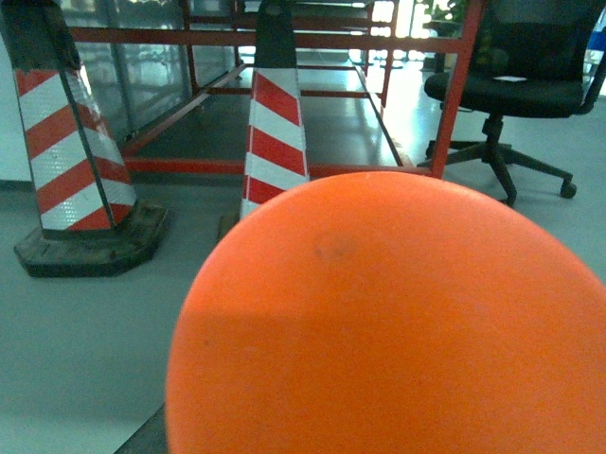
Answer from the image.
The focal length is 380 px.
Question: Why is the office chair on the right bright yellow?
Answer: The office chair on the right is actually black, not yellow.

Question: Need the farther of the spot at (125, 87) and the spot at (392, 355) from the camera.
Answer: The spot at (125, 87)

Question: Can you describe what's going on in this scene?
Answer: A big, smooth orange rounded object fills much of the foreground above a pale, greyish-green floor. Behind it are traffic cones, a red metal frame and a wheeled office chair, with brighter space further back. It looks like an indoor work area.

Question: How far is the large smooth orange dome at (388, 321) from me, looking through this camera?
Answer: 6.7 cm

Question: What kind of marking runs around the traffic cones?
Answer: The cones have diagonal red and white stripes.

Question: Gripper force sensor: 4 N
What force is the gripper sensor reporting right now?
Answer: The gripper force sensor reads 4 N.

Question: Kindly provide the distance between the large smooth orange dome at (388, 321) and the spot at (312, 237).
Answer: 2.3 cm

